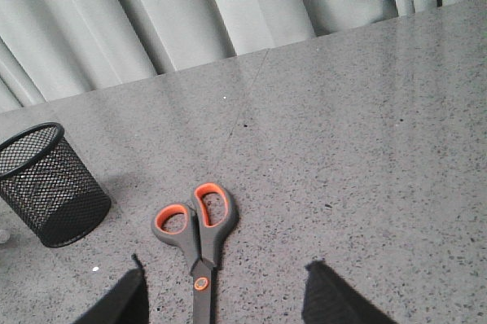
Operator: How far in front of the tool tip does the scissors at (198, 245) sit along the approach axis, ignoring sideways offset?
Robot: around 7.5 inches
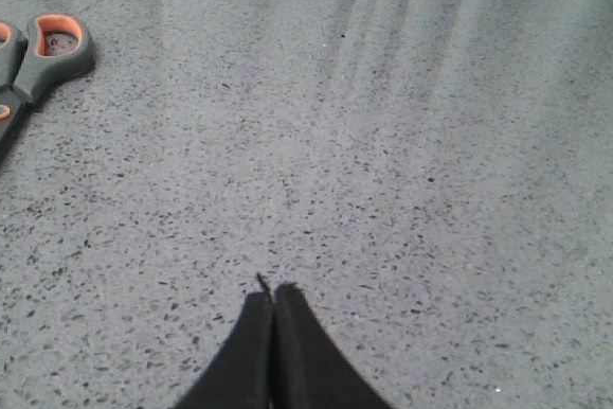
Operator: How far in front of the tool tip does the scissors at (1, 102) sit along the approach axis, ignoring sideways offset?
Robot: around 5.9 inches
